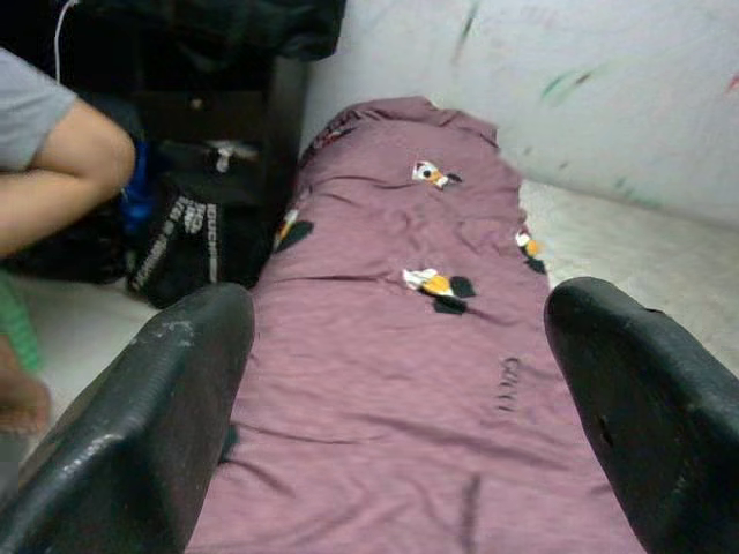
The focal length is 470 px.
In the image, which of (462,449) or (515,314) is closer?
(462,449)

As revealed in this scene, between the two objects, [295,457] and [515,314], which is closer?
[295,457]

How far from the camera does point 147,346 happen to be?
2.66 inches

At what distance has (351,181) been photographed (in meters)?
1.027

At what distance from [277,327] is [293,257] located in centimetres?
18.8

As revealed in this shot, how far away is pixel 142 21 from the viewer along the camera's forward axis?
0.918 m

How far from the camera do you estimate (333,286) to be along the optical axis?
73.5 centimetres

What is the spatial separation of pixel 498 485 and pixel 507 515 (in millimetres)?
41

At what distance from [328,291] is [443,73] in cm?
85.7

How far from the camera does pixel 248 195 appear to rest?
3.655 feet

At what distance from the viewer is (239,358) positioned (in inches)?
3.76

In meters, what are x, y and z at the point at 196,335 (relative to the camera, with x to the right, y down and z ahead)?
(-0.027, 0.009, 0.072)

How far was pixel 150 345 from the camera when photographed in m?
0.068

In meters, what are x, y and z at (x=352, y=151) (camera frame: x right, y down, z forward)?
(-0.043, -0.292, 1.115)

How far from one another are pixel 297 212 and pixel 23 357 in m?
0.611

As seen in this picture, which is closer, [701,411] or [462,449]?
[701,411]

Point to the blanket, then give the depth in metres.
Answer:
[393, 336], 0.661 metres

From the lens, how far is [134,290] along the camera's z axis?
117.8 cm
